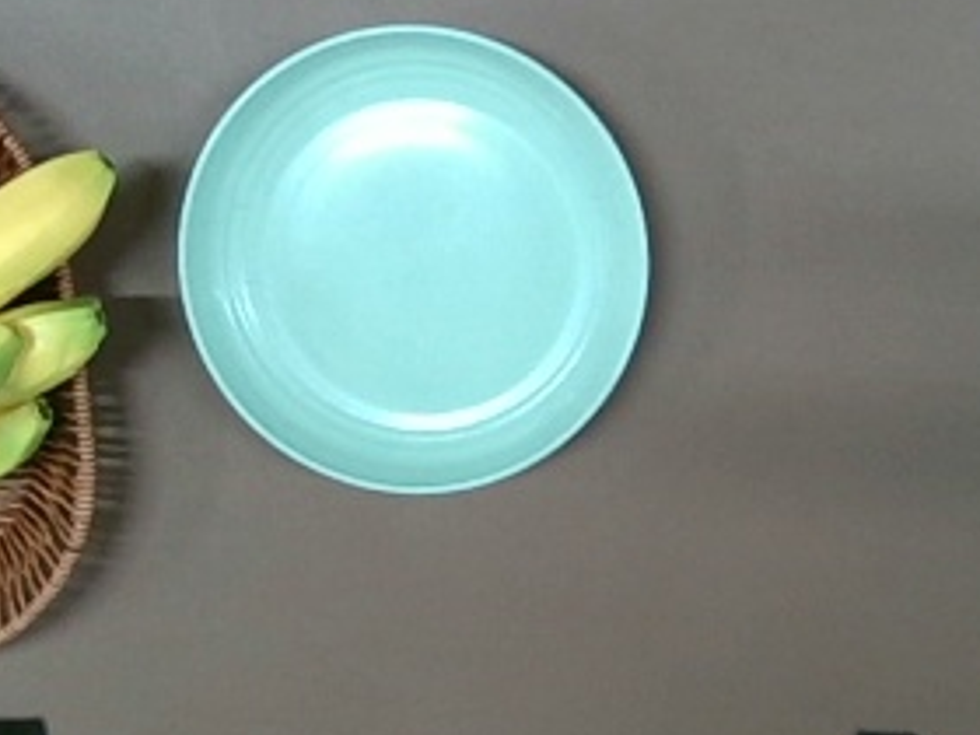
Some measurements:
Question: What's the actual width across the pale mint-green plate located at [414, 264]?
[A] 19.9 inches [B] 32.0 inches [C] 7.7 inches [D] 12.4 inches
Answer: C

